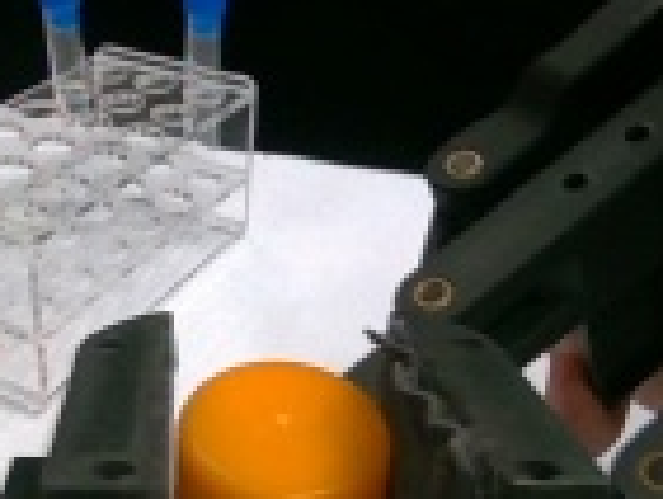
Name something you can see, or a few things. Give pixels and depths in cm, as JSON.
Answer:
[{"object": "orange cap", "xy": [279, 468], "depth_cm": 8.6}]

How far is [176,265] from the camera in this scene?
17.34 inches

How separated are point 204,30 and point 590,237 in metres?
0.298

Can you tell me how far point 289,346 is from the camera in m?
0.401

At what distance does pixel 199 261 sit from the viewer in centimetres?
44.8

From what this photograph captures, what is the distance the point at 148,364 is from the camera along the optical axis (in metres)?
0.090

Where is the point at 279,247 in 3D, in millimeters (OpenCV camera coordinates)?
(-25, 0, 467)

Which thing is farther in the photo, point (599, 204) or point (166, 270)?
point (166, 270)

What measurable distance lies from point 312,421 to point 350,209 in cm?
41.2

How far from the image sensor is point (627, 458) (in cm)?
11.3

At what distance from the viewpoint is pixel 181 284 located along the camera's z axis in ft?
1.412

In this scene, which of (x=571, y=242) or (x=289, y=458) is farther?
(x=571, y=242)

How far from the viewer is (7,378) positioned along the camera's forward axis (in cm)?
36.1

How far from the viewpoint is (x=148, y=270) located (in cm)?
43.2

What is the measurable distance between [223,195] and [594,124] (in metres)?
0.303

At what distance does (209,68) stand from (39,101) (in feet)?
0.233

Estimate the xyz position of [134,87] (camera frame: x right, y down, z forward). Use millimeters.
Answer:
(-86, -69, 440)
